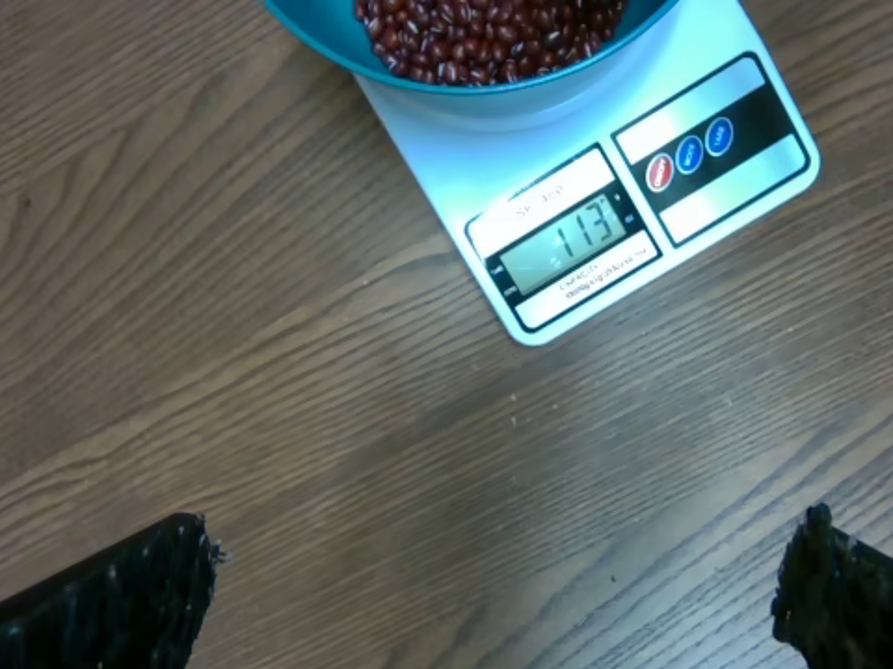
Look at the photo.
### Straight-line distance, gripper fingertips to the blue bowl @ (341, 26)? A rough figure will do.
208 mm

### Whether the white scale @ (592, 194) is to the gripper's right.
yes

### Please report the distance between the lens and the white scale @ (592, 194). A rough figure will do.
256 mm

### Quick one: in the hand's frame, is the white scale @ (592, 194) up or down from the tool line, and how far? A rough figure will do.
up by 13 mm

